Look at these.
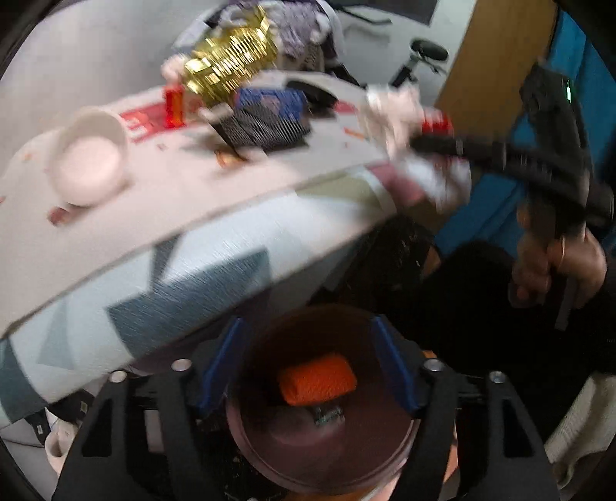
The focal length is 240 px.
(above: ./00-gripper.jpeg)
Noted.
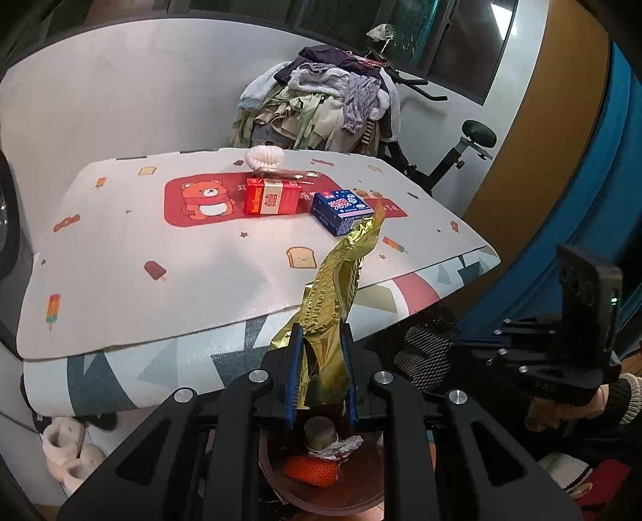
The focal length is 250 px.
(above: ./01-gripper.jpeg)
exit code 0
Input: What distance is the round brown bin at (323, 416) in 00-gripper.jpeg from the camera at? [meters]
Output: Roughly 0.420 m from the viewpoint.
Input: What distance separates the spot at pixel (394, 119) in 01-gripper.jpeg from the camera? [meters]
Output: It's 1.004 m away.
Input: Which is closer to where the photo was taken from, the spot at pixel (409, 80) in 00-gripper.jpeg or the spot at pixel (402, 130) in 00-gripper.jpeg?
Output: The spot at pixel (402, 130) in 00-gripper.jpeg is closer.
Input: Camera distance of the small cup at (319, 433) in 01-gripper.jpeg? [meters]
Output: It's roughly 0.467 m from the lens.
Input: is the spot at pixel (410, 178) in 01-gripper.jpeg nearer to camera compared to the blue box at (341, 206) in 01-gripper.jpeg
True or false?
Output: false
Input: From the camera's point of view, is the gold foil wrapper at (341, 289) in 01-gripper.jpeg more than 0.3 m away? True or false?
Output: false
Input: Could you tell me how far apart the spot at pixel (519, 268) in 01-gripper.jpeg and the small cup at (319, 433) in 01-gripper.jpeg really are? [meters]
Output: Looks like 0.901 m.
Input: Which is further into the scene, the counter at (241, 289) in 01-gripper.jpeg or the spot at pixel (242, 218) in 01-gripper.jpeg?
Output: the spot at pixel (242, 218) in 01-gripper.jpeg
